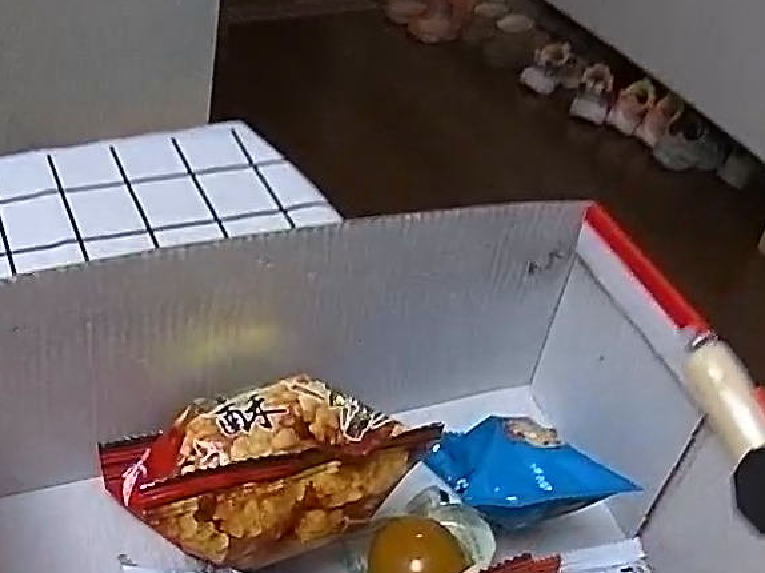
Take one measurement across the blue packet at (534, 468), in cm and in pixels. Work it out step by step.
Real span: about 4.3 cm
Edges: (499, 528), (556, 434)
Apparent span = sqrt((556 - 499)^2 + (528 - 434)^2) = 110 px
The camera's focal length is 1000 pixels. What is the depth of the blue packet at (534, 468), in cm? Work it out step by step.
Distance = focal length * real span / apparent span = 1000 * 4.3 / 110 = 39.1 cm
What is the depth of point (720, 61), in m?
1.937
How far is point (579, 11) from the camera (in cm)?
227.9
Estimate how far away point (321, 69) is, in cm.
228.2
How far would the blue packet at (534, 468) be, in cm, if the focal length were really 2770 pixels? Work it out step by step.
Distance = focal length * real span / apparent span = 2770 * 4.3 / 110 = 108.3 cm
